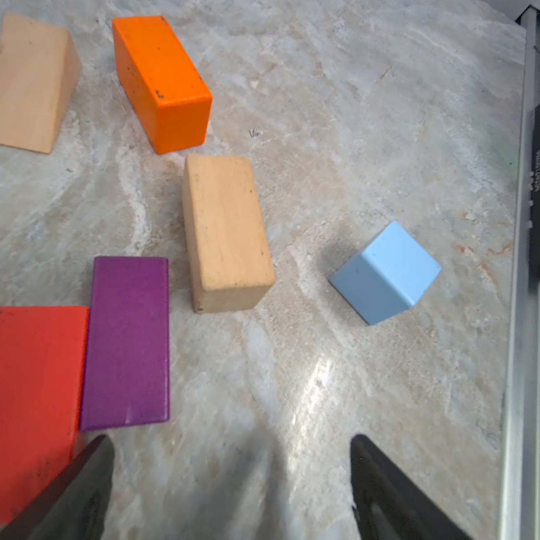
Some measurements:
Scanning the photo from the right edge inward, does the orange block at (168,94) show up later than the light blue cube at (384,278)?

yes

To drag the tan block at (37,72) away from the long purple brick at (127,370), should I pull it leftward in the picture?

yes

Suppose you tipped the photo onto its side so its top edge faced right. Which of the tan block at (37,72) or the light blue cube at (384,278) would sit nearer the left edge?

the light blue cube

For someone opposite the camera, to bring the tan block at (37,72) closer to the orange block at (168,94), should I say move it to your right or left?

left

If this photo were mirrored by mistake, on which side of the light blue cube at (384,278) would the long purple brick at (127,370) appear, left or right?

right

